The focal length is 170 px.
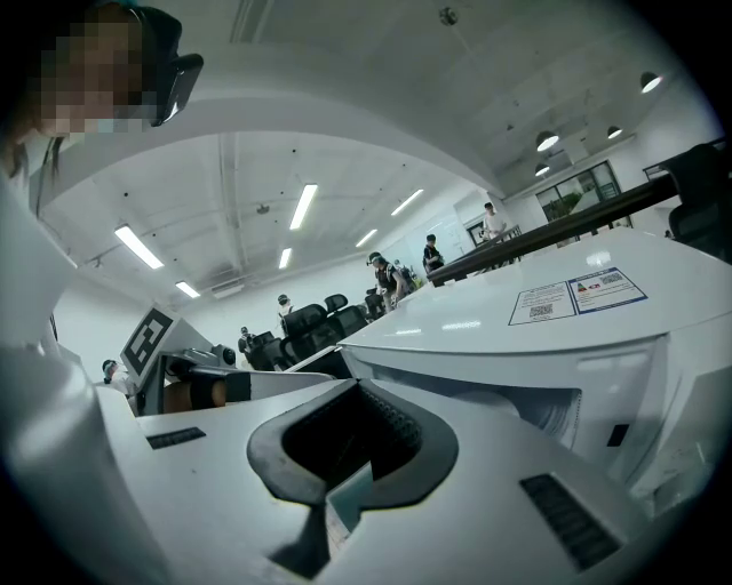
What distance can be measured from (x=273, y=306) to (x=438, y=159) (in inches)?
195.72

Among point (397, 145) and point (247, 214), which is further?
point (247, 214)

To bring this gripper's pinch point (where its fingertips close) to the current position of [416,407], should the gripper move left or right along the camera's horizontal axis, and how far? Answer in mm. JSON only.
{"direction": "right", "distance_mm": 32}

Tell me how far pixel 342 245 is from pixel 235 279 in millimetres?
3432

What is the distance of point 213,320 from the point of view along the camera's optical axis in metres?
3.90

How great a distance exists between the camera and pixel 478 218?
3.91 metres

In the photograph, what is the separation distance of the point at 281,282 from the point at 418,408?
17.895 ft

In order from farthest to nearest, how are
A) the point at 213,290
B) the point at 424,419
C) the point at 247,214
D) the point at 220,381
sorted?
the point at 213,290, the point at 247,214, the point at 220,381, the point at 424,419

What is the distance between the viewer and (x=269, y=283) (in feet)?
15.78

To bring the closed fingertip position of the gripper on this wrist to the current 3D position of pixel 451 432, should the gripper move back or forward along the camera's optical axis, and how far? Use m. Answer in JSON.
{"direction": "back", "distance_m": 0.055}

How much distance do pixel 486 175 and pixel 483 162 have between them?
288 millimetres

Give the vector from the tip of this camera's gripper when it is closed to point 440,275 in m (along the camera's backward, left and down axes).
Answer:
(-0.794, -0.432, -0.146)

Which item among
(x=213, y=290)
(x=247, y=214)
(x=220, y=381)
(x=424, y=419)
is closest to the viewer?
(x=424, y=419)

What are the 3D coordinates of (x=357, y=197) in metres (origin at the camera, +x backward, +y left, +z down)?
(-4.048, 0.157, -2.433)

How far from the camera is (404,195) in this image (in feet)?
15.21

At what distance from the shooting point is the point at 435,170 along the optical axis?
3876mm

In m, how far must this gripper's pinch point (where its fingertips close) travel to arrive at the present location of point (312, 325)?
1.18

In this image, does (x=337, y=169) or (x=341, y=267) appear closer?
(x=337, y=169)

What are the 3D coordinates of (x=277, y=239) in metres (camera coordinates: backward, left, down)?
(-4.207, 2.291, -1.425)

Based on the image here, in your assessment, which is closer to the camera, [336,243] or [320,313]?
[320,313]

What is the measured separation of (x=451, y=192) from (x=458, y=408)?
5.62 m

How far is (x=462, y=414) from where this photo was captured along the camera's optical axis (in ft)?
0.20

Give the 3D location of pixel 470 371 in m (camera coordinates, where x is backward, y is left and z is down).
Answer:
(-0.096, -0.070, 0.052)

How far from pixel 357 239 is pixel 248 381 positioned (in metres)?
5.72

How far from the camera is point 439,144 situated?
1.61m

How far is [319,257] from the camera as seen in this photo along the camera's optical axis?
5311 millimetres

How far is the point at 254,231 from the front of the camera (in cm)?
352.7
